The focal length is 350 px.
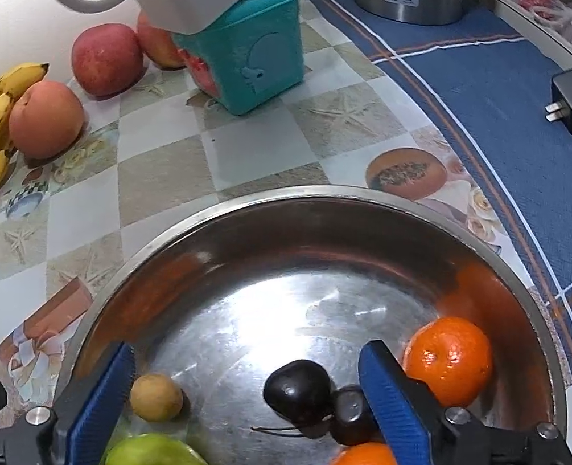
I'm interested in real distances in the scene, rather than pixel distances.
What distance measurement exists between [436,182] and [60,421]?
0.210 m

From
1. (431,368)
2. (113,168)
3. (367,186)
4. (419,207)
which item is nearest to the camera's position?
(431,368)

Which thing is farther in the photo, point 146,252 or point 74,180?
point 74,180

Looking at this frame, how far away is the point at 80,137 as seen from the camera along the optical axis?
0.268 meters

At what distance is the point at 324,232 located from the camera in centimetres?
17.0

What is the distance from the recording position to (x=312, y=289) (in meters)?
0.173

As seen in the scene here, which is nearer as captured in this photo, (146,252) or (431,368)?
(431,368)

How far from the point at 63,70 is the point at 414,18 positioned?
1.243ft

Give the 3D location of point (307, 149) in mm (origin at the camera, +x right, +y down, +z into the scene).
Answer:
(15, -54, 220)

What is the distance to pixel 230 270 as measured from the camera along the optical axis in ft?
0.574

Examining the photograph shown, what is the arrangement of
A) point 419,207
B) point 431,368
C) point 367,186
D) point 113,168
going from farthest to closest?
point 113,168 → point 367,186 → point 419,207 → point 431,368

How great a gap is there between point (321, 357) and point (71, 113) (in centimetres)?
26.9

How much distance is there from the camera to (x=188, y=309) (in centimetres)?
17.1

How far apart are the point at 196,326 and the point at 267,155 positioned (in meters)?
0.116

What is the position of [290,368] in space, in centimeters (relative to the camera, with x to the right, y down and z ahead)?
(0.3, 5.6, 13.8)

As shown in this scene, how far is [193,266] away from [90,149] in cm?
16.8

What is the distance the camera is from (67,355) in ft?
0.450

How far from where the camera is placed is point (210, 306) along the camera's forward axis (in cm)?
17.3

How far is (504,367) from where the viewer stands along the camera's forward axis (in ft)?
0.431

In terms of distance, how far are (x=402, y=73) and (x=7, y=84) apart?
1.191ft

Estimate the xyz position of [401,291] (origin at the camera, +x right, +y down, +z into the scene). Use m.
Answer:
(0.058, 0.028, 0.166)

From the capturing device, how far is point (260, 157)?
8.71 inches

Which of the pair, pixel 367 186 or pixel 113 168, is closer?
pixel 367 186
